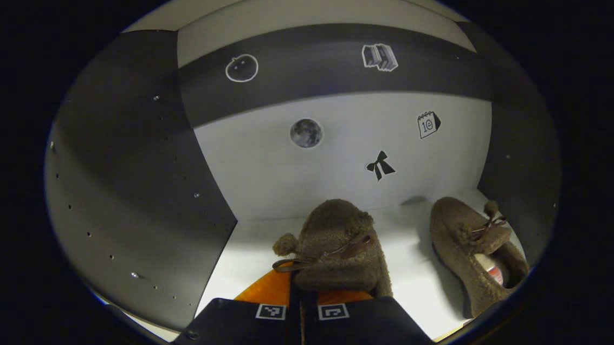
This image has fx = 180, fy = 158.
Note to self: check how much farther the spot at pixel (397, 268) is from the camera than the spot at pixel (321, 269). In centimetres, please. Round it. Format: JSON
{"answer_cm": 6}

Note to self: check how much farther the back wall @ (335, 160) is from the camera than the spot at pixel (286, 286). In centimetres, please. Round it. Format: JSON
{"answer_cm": 13}

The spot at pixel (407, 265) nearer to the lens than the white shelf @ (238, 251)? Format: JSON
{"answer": true}

